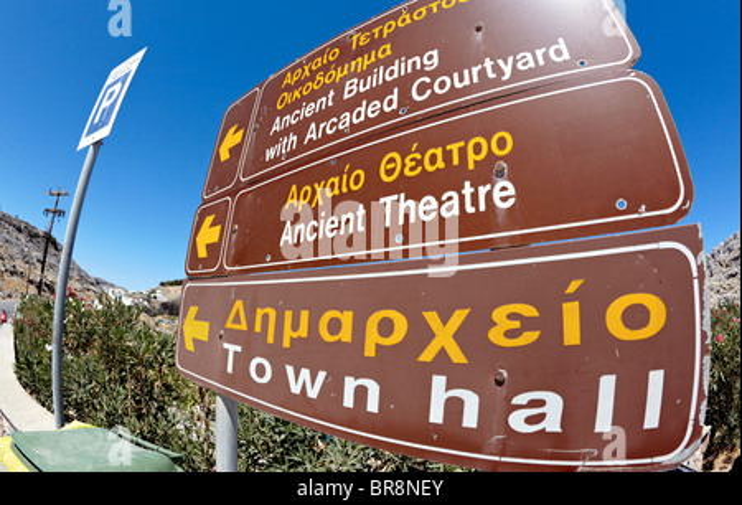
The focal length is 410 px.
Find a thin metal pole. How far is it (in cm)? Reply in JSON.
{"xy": [65, 286], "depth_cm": 317.0}
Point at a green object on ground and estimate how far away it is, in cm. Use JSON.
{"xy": [89, 453], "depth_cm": 225.4}
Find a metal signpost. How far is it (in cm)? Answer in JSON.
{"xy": [94, 144], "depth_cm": 313.3}
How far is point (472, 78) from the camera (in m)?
1.82
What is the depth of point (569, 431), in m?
1.40
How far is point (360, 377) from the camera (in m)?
1.71
